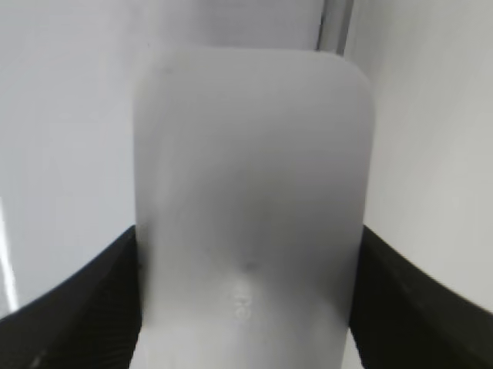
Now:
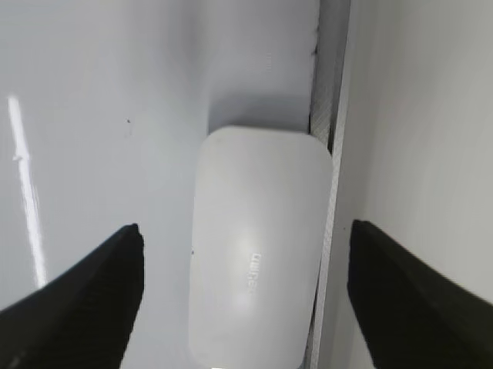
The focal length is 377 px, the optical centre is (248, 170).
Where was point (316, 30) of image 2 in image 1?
out of view
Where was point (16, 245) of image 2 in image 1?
[11, 144]
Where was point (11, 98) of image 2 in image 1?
out of view
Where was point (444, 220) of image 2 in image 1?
[450, 132]
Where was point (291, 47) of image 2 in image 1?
out of view
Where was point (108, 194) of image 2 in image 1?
[116, 89]
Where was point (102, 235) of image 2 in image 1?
[106, 136]
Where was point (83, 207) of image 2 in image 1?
[87, 104]
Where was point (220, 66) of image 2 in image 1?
out of view
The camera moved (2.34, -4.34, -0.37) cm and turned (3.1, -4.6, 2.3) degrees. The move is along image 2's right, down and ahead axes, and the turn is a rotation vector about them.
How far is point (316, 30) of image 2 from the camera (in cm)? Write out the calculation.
Match in image 1: out of view, so can't triangulate
Estimated depth: about 18.5 cm
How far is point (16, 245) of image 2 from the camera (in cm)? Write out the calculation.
Match in image 1: (11, 144)
Lens distortion: small
Corrected for the turn = (11, 144) rotated by (-3.1, 4.6, -2.3) degrees = (51, 174)
Shift in y = 174 - 245 = -71 px
Pixels from centre = 174 - 170 = 4 px
Depth = (focal length * move down - pixels from centre * move ahead) / shift = (377 * (-4.34) - 4 * (-0.37)) / (-71) = (-1636.18 - (-1.48)) / (-71) = -1634.7 / (-71) = 23.0 cm
